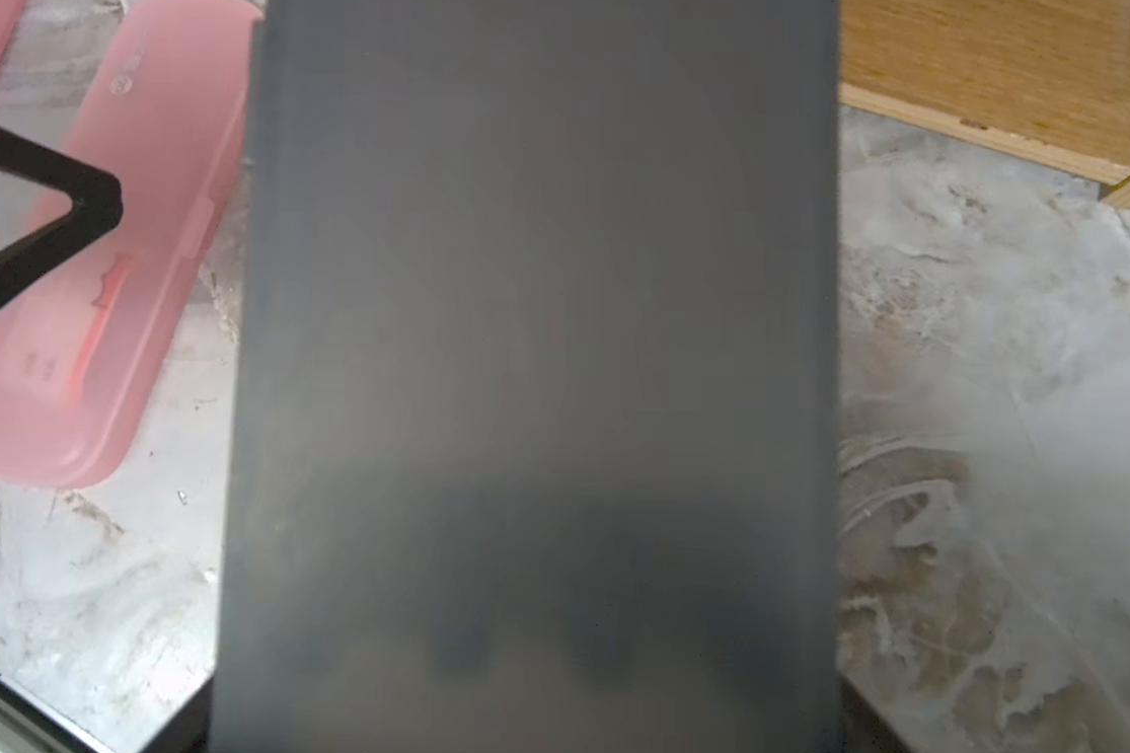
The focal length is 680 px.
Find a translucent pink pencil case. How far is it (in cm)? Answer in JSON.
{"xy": [43, 406], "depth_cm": 26.7}
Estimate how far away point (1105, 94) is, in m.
0.271
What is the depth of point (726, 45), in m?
0.075
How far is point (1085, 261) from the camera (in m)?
0.273
